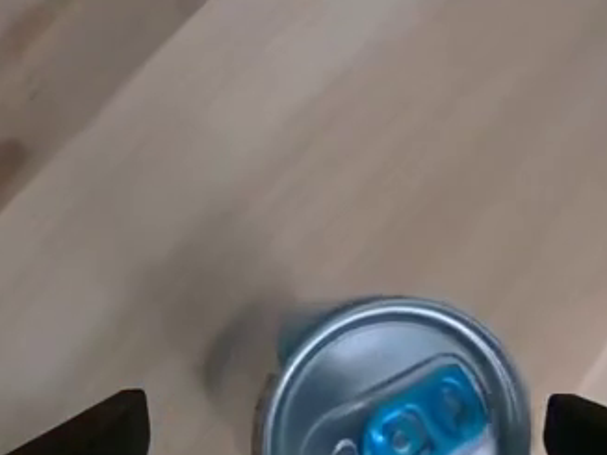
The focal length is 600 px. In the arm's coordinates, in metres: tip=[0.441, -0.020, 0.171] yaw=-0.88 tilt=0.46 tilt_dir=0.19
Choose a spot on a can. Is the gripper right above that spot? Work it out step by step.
Can: pixel (394, 429)
Going straight down, the gripper lands at: (359, 413)
Offset right in the image ≈ 0.006 m
Offset up in the image ≈ -0.002 m
Image right, in the arm's axes = (cos(yaw), sin(yaw)) = (cos(-0.88), sin(-0.88)) = (0.637, -0.771)
Image up, in the arm's axes = (-sin(yaw), cos(yaw)) = (0.771, 0.637)
Move = offset right × image right + offset up × image up = 0.006 × (0.637, -0.771) + (-0.002) × (0.771, 0.637) = (0.002, -0.006) m
New position = tip + move = (0.441, -0.020) + (0.002, -0.006) = (0.443, -0.026) m
Distance to move = √(0.002² + (-0.006)²) = 0.006 m
Lined up (within 0.02 m)? 0.006 < 0.02, so yes
